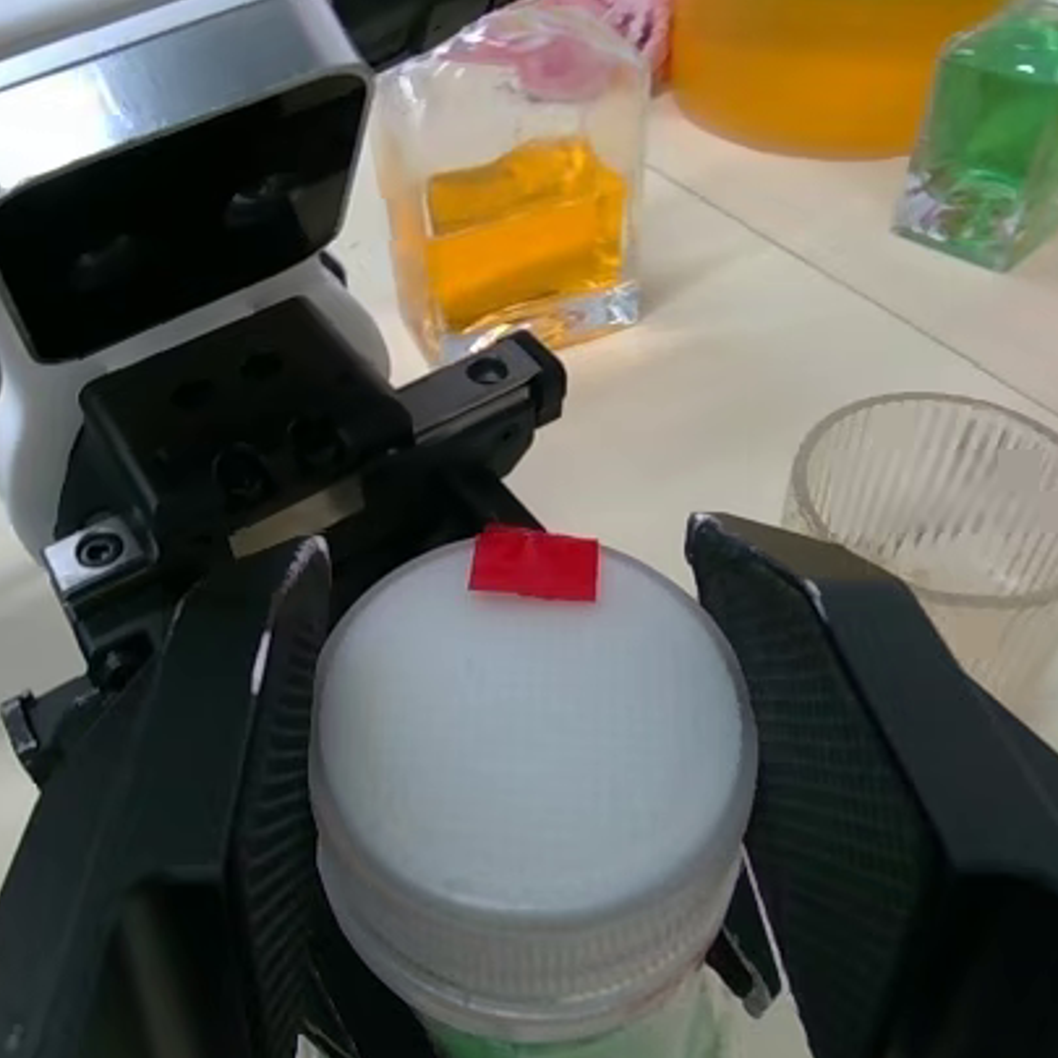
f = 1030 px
Estimate the camera's range to the small green bottle located at x=1027, y=84. Use m. Tell me briefly.
Close to 0.396 metres.
Tell me how far into the scene the white cap located at x=531, y=766 sits, measured from the camera. Use m. Tell me briefly.
Looks like 0.081 metres.
Give me the direct distance from the small green bottle located at x=1027, y=84 to the white cap located at x=531, y=766. Use m. Tell me briefly.
About 0.431 metres apart.
Width of the white cap located at x=531, y=766 please. Use m. Tell me briefly.
0.034 metres or so.
